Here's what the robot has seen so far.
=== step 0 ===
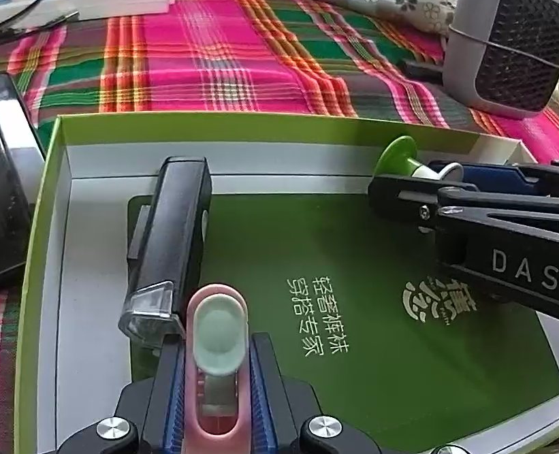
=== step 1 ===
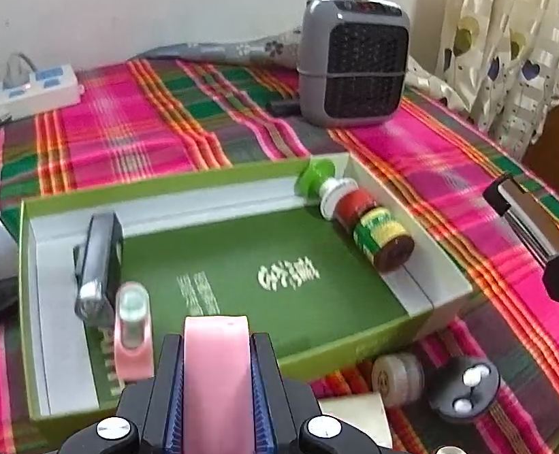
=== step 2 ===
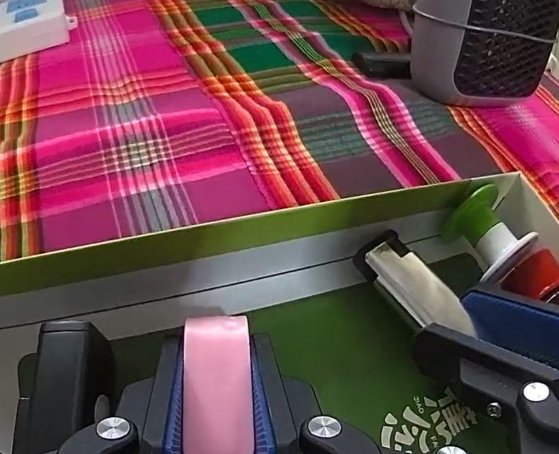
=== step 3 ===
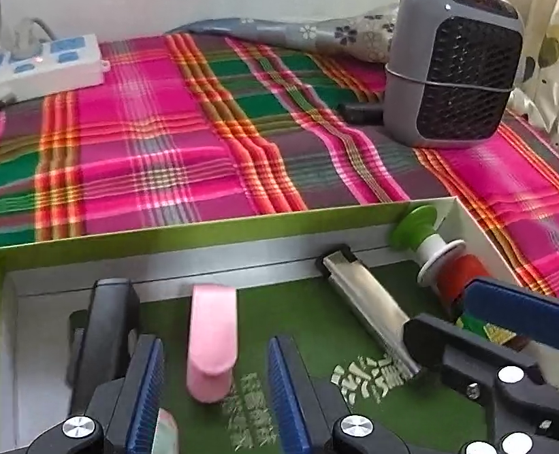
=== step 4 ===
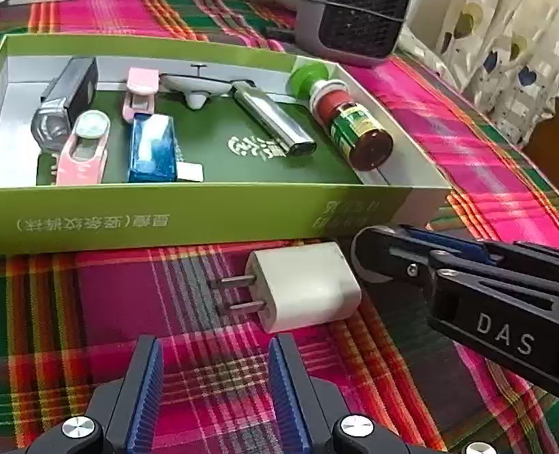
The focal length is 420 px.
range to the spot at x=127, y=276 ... 16cm
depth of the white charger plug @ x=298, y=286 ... 16cm
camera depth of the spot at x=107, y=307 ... 15cm
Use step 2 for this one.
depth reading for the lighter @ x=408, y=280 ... 14cm
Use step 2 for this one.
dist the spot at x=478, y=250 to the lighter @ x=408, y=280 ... 4cm
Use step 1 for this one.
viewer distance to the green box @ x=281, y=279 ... 25cm
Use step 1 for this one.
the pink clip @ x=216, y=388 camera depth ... 10cm
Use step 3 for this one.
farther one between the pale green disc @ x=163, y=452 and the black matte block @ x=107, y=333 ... the black matte block
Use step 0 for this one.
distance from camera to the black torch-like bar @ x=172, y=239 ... 12cm
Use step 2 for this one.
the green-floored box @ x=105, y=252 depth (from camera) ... 11cm
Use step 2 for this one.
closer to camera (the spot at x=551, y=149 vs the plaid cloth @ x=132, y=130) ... the plaid cloth @ x=132, y=130
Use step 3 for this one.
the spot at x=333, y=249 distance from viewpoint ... 21cm
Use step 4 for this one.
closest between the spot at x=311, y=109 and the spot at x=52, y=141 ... the spot at x=52, y=141
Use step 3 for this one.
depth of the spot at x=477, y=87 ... 28cm
